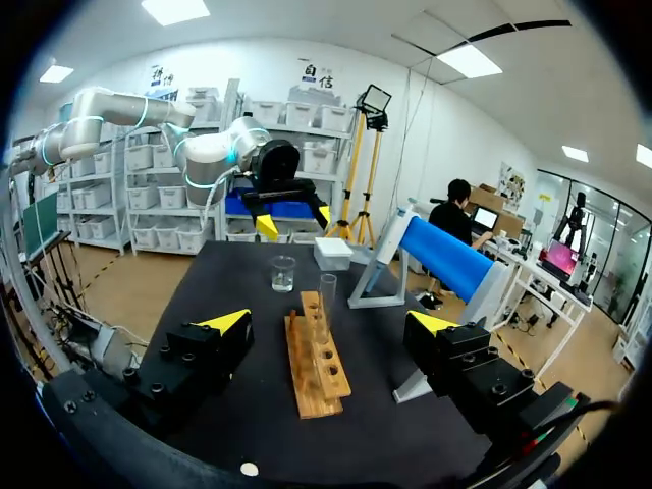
the depth at the point at column 405, row 97?
A: 108.3 cm B: 970.2 cm C: 224.9 cm D: 467.1 cm
-> C
Along the viewing direction, how far away is the point at column 281, row 308?
A: 15.4 cm B: 89.8 cm C: 27.7 cm D: 49.9 cm
-> D
Order the point at column 399, row 171 and the point at column 489, row 180 by distance to the camera: which is closest?
A: the point at column 489, row 180 B: the point at column 399, row 171
-> B
Please estimate how far the point at column 398, row 221 lies from the point at column 399, row 171.
A: 70.2 cm B: 107.0 cm C: 248.9 cm D: 163.2 cm
-> C
Nearer to camera: the point at column 398, row 221, or the point at column 245, row 281?
A: the point at column 398, row 221 B: the point at column 245, row 281
-> A
Depth of the point at column 229, row 310 from the viewer?
A: 45.2 cm B: 25.9 cm
-> A
If you measured straight from the point at column 281, row 308 to the point at column 229, row 310 with a ruler, what would you get?
A: 28.3 cm B: 12.9 cm C: 62.3 cm
-> B
